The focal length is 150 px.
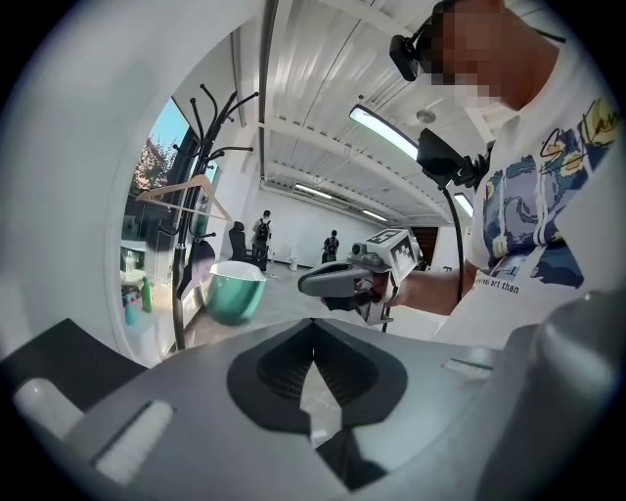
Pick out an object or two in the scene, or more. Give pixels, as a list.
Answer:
- hanger [181, 192]

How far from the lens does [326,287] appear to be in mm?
206

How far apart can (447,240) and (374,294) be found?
5.059 m

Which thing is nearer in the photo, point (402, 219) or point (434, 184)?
point (434, 184)

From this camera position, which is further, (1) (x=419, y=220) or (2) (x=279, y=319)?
(1) (x=419, y=220)

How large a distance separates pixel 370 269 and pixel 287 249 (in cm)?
431.7

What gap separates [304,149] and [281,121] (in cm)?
75.0

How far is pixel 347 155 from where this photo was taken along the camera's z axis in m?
2.186

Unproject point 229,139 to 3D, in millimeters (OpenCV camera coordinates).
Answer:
(-1031, -1340, 1445)

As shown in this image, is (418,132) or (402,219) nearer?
(418,132)

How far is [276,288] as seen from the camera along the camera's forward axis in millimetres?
2782

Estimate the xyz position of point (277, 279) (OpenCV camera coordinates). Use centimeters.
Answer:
(-81.9, 73.0, 331.1)

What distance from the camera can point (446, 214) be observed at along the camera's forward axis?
3168 mm

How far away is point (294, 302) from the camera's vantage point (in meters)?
2.371

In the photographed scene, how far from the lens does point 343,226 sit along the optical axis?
4.718 metres

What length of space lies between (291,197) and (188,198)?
13.124 feet

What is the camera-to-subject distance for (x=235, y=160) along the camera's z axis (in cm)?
173.0

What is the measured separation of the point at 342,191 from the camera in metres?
3.887
